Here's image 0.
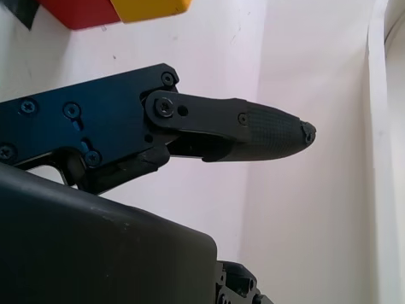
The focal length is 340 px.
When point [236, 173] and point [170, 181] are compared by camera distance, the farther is point [236, 173].
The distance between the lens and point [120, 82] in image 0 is 0.090 m.
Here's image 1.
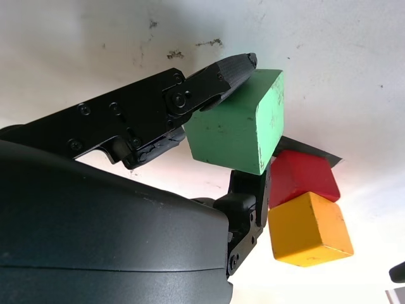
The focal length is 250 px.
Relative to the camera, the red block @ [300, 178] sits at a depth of 0.219 m.
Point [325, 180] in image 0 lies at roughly 0.654 m from the camera.
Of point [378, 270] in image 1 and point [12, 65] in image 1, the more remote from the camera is point [378, 270] in image 1.
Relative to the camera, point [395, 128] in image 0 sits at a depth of 0.675 m.
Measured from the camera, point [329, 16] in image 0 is 0.831 m away.
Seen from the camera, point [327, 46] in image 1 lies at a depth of 0.166 m.
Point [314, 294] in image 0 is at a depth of 0.570 m.
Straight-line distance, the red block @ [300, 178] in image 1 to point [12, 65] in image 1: 0.243 m.
